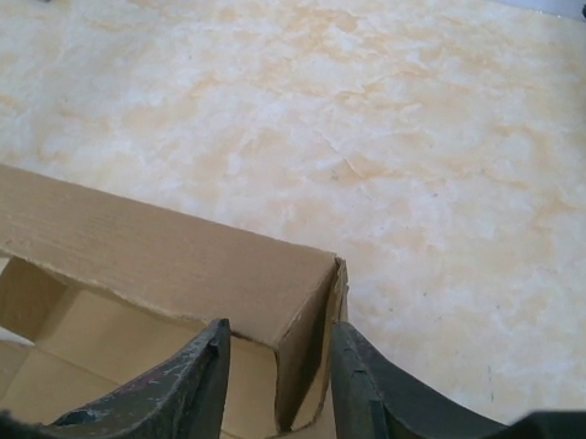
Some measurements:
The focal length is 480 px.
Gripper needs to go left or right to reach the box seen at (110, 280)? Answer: Left
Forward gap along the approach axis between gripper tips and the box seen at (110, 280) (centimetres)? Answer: ~3.3 cm
